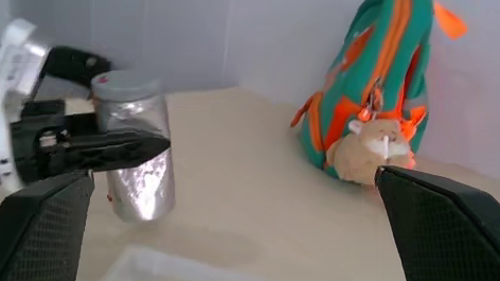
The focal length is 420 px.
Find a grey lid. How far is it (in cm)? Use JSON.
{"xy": [122, 84], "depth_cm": 28.6}
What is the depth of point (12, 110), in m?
0.272
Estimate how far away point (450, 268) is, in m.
0.073
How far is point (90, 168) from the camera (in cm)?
28.2
